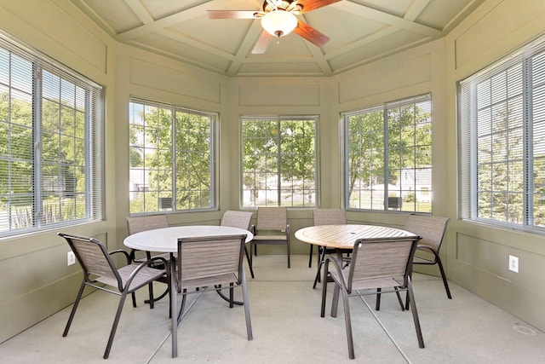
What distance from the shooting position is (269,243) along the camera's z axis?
383cm

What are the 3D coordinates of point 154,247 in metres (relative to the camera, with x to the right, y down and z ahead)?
(-0.91, 0.51, 2.12)

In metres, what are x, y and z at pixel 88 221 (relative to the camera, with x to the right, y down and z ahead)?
(-2.06, 0.44, 3.06)

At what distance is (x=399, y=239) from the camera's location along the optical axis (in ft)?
6.06

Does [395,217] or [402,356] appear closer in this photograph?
[402,356]

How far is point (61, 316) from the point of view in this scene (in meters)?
2.44

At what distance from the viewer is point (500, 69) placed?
2732 millimetres

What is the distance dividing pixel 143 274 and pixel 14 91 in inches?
72.8

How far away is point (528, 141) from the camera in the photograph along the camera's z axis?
8.07 ft

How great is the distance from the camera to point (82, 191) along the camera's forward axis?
304 centimetres

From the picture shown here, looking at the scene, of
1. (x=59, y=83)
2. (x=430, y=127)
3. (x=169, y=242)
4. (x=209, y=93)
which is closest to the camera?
(x=169, y=242)

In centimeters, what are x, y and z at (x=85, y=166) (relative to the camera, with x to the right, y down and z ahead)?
(-212, -17, 310)

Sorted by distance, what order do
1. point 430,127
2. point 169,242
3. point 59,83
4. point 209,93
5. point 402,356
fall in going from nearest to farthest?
point 402,356 → point 169,242 → point 59,83 → point 430,127 → point 209,93

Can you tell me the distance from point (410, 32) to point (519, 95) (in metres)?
1.43

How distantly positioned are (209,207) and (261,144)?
1.37 meters

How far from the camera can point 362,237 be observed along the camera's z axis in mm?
2621

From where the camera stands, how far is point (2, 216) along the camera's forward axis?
2.16 meters

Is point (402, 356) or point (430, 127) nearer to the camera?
point (402, 356)

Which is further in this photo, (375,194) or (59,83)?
(375,194)

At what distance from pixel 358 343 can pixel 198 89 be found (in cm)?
385

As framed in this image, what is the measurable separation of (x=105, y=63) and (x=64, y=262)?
2261 mm

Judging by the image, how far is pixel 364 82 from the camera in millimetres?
4184

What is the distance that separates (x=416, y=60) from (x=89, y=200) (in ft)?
14.5
